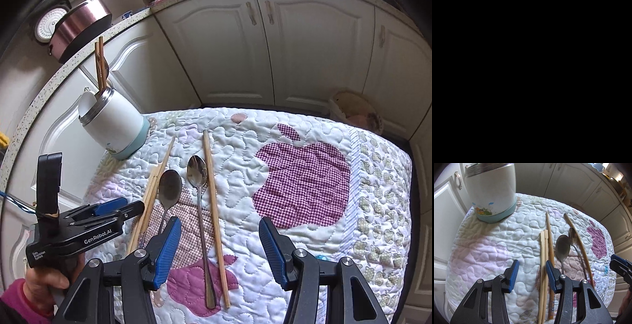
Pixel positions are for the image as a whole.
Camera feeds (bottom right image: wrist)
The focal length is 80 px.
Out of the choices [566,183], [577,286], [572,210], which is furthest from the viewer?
[566,183]

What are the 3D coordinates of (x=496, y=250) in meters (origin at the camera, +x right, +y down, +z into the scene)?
(-0.063, 0.012, 0.127)

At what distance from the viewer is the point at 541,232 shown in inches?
5.90

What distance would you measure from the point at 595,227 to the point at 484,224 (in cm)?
34.3

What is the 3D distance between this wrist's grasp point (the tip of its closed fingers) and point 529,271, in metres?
0.014

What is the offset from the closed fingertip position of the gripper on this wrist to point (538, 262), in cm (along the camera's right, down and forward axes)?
(1.2, -0.3, 0.1)

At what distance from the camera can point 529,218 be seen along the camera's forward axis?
162 millimetres

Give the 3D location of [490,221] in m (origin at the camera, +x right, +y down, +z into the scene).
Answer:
(-0.089, -0.047, 0.141)

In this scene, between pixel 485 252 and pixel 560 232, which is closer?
pixel 485 252

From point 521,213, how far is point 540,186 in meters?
0.655

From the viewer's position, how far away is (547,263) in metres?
0.112

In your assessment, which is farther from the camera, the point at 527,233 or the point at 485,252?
the point at 527,233

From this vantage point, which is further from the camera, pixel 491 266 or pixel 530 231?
pixel 530 231

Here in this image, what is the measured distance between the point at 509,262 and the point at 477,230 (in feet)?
0.331

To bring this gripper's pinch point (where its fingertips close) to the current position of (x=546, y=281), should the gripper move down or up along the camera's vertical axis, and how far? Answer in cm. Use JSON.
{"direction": "down", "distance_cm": 2.9}

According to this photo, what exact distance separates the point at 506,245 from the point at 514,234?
0.027 m

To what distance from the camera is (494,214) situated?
128 mm

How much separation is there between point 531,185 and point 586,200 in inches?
24.31

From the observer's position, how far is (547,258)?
13.4 cm

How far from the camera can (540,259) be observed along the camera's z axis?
5.29 inches

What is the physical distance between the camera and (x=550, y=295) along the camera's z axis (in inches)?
4.40

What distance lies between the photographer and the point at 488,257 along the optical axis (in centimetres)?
11.9

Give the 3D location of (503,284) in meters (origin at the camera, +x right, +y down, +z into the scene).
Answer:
(-0.031, 0.043, 0.069)

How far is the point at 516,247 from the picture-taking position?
0.446 feet

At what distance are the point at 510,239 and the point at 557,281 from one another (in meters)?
0.109

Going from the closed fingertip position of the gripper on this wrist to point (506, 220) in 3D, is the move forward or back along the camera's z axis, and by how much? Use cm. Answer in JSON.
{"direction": "forward", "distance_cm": 2.2}

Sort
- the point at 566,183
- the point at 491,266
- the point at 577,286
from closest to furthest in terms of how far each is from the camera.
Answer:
the point at 577,286 < the point at 491,266 < the point at 566,183
